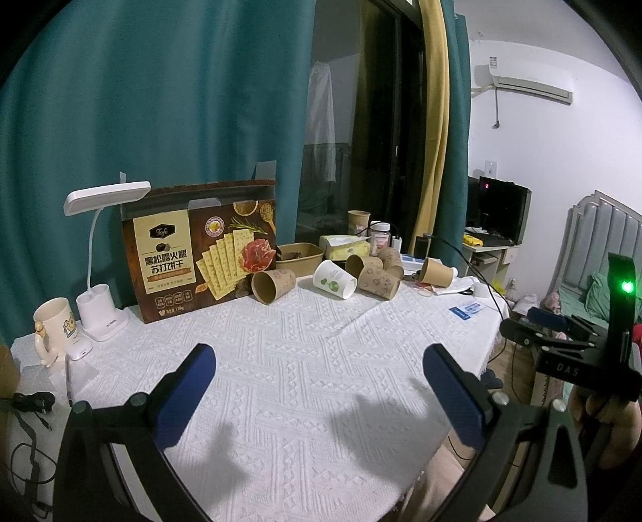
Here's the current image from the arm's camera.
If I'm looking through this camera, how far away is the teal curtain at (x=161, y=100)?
About 352 mm.
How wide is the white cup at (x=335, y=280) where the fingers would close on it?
About 63 mm.
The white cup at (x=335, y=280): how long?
About 101 mm.
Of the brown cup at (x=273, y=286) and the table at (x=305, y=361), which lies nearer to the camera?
The table.
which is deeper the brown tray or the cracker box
The brown tray.
